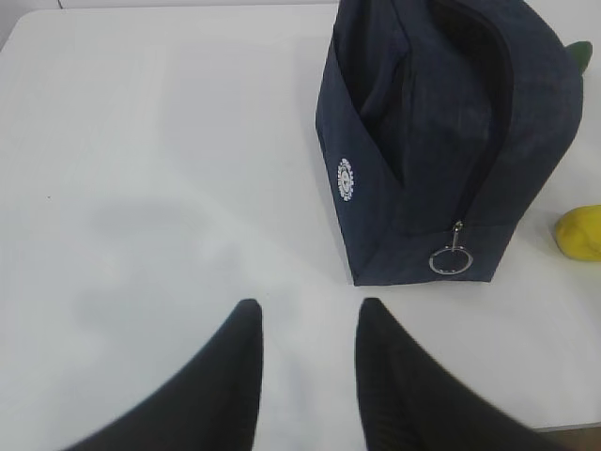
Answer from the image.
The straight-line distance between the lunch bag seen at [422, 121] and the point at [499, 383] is 20 centimeters.
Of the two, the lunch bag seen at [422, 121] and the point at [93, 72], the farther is the point at [93, 72].
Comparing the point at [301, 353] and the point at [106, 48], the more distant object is the point at [106, 48].
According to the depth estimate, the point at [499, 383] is 33 centimeters from the camera.
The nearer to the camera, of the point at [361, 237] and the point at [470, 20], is the point at [470, 20].
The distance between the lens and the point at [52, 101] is 50 centimeters.
